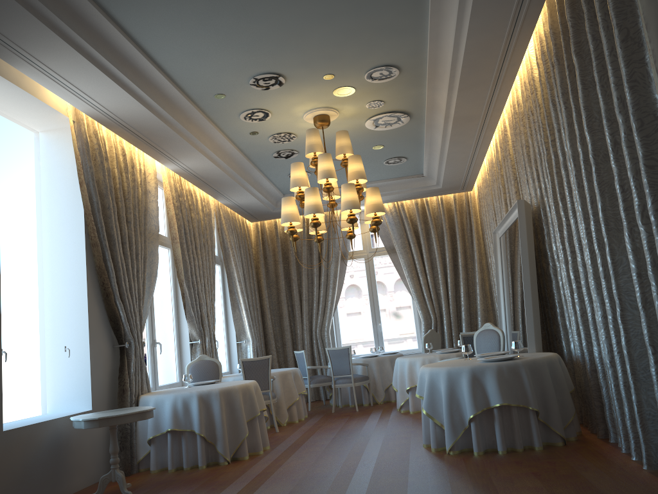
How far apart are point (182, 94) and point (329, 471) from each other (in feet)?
14.8

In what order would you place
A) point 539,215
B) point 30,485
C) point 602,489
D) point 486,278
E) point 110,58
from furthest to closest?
1. point 486,278
2. point 539,215
3. point 110,58
4. point 30,485
5. point 602,489

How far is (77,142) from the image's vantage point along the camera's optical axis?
6.66 m

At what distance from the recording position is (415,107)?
806 centimetres

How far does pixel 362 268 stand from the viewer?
19.4 meters

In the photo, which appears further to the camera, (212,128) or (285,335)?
(285,335)

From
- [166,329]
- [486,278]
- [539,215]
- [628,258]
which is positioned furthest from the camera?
[486,278]

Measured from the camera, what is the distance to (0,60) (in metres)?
5.51

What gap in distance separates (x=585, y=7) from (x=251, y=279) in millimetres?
8910

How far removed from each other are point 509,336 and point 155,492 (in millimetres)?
5308

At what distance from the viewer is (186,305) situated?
885cm

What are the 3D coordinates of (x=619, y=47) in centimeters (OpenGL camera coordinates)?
(200, 137, -392)

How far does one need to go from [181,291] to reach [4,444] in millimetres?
4229

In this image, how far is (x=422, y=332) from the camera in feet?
39.0

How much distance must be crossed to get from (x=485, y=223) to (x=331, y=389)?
4483 millimetres

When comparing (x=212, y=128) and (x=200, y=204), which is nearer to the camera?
(x=212, y=128)

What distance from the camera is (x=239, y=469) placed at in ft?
19.7

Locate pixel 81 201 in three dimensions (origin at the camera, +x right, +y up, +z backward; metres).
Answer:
(-2.87, 0.53, -6.62)

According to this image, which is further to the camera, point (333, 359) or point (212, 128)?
point (333, 359)

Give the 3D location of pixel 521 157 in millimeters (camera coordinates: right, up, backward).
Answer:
(2506, 1167, -7420)

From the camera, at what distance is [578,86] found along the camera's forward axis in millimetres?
4791

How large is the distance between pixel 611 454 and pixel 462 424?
1.32 metres

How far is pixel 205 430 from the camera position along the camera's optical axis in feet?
20.9
